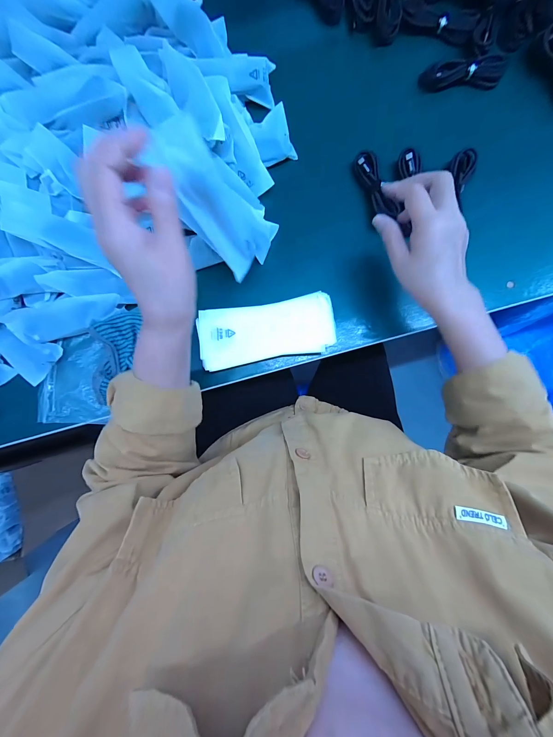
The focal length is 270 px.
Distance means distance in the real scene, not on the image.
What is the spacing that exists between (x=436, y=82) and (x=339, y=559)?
60.8 centimetres

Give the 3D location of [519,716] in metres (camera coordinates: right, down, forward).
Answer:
(0.087, 0.125, 0.097)

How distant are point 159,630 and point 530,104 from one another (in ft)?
2.404

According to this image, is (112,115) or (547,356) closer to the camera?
(112,115)

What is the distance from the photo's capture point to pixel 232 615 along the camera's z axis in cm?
15.2

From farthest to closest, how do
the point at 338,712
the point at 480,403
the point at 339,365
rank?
1. the point at 339,365
2. the point at 480,403
3. the point at 338,712

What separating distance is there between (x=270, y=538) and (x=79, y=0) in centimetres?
68.6

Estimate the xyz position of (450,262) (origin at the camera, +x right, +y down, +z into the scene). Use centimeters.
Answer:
(17.0, -10.4, 26.5)

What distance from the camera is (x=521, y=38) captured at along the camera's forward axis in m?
0.383

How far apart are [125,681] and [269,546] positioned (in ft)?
0.298

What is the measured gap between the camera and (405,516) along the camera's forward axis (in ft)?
0.676

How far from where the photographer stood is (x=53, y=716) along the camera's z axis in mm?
122

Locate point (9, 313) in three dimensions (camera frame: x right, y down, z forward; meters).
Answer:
(-0.352, -0.072, 0.356)

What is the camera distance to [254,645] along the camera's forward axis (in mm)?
140

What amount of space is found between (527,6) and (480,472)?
629 mm

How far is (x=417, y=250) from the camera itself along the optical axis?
0.881ft

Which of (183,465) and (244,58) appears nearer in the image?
(183,465)

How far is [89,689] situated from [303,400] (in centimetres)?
34.0

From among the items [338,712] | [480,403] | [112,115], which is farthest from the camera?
[112,115]

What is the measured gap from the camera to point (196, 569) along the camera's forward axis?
17.0cm

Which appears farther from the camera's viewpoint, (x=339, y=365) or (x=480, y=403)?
(x=339, y=365)

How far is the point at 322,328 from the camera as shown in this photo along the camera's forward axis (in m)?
0.364

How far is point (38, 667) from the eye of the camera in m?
0.140
